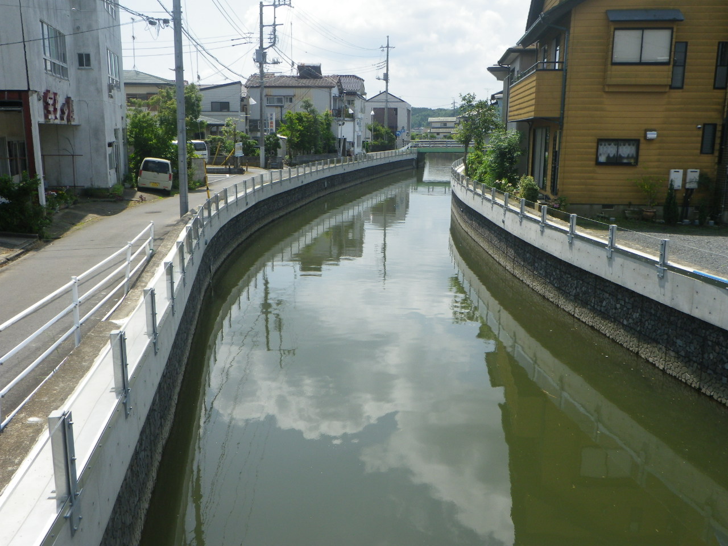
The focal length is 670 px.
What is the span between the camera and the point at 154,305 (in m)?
8.15

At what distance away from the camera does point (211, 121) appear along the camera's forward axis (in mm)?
57906

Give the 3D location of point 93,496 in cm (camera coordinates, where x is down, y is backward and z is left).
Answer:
(168, -504, 203)

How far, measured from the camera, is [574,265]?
14.6 metres

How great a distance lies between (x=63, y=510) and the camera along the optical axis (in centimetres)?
440

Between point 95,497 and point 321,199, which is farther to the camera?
point 321,199

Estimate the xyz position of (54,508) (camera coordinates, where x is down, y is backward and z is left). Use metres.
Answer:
(1.52, -4.34, 2.00)

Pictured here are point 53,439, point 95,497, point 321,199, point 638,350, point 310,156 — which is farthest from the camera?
point 310,156

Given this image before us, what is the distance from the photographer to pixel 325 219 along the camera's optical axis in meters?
34.1

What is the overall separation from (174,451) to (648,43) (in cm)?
1721

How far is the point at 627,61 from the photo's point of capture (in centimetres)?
1945

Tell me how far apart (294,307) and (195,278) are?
9.70 feet

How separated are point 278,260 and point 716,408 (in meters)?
15.8

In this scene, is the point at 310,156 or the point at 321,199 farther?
the point at 310,156

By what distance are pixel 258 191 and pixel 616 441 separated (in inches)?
788

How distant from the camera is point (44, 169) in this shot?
25266mm

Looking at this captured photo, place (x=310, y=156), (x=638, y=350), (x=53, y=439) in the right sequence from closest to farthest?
(x=53, y=439), (x=638, y=350), (x=310, y=156)

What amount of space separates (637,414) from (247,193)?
17872mm

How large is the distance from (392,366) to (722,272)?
5689 millimetres

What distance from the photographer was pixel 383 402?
10.8m

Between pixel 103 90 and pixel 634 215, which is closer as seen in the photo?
pixel 634 215

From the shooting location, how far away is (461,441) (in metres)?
9.64

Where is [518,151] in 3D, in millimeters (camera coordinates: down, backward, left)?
(-4759, -26359, -6074)
